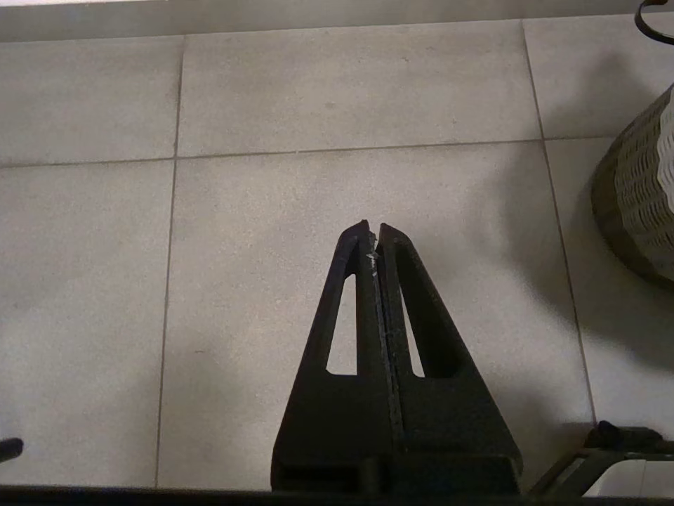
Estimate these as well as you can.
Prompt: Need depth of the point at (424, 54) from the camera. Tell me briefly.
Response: Relative to the camera, the point at (424, 54) sits at a depth of 76.7 cm.

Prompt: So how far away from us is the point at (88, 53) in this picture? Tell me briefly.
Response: The point at (88, 53) sits 78.2 cm from the camera.

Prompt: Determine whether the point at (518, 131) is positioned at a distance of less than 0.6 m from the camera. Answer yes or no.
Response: No.

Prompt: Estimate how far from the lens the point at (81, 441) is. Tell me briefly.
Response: The point at (81, 441) appears at a camera distance of 62.5 cm.

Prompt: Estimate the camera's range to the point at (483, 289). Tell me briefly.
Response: The point at (483, 289) sits 66.8 cm from the camera.

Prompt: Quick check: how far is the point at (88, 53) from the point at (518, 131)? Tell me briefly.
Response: Between the point at (88, 53) and the point at (518, 131), the distance is 73.4 cm.

